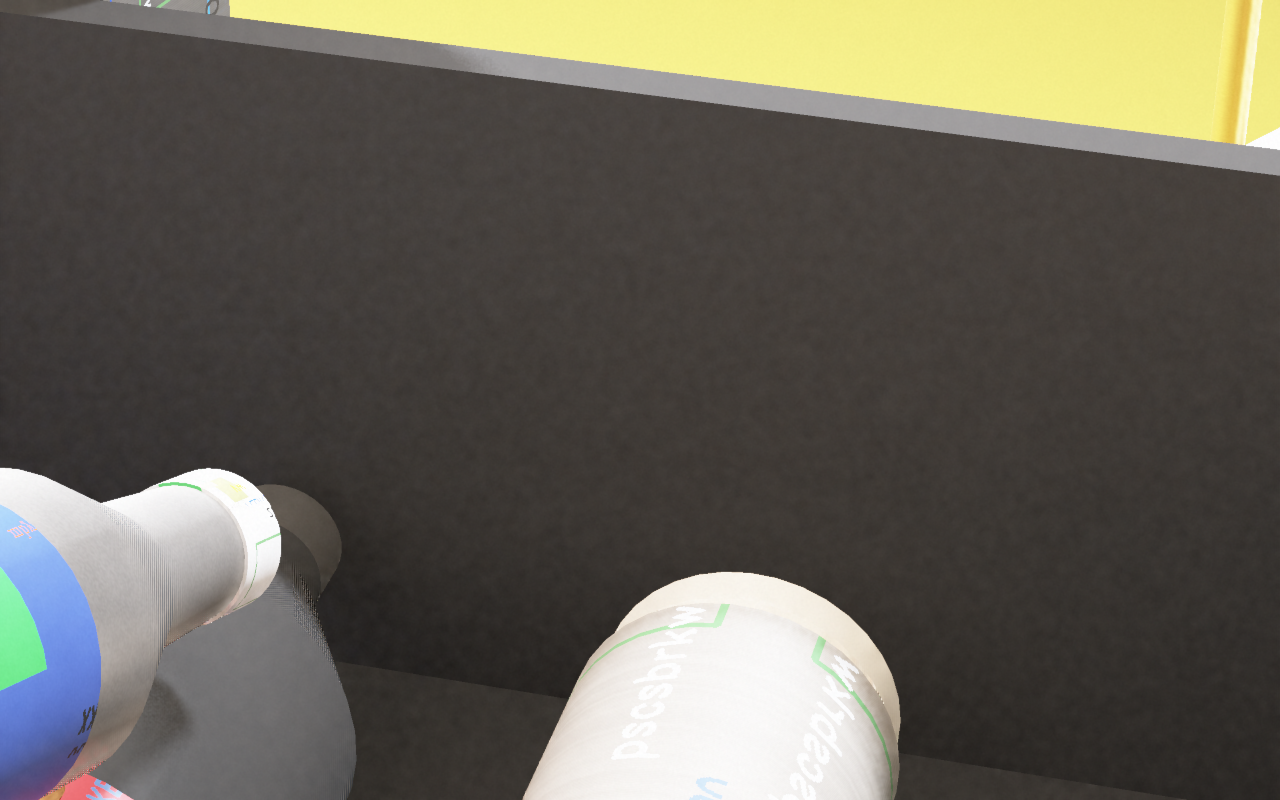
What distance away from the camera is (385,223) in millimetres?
830

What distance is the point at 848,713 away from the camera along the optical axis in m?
0.772

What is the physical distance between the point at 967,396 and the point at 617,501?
9.2 cm

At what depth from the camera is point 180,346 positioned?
861 mm

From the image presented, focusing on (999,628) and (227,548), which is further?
(999,628)

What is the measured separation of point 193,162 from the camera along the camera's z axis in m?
0.835

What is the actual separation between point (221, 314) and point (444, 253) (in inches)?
2.40

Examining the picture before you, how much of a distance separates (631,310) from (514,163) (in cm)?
4.4

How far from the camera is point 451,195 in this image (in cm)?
82.2

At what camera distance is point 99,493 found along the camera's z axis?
2.915 ft

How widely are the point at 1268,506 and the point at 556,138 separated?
0.182m

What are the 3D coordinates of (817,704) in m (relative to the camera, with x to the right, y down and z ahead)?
(0.038, 0.065, 0.765)

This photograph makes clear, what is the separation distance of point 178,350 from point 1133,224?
0.770 ft

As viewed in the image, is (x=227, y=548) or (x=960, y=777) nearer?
(x=227, y=548)

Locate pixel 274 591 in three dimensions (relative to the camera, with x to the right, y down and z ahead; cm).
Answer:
(-8.0, 4.2, 78.6)

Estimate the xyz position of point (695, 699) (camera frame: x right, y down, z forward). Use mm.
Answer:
(12, 63, 753)

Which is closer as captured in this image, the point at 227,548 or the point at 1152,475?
the point at 227,548

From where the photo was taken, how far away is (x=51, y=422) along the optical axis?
88.1 centimetres

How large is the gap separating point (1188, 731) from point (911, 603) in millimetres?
72

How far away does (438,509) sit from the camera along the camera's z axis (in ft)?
2.841

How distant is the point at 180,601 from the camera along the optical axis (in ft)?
2.239
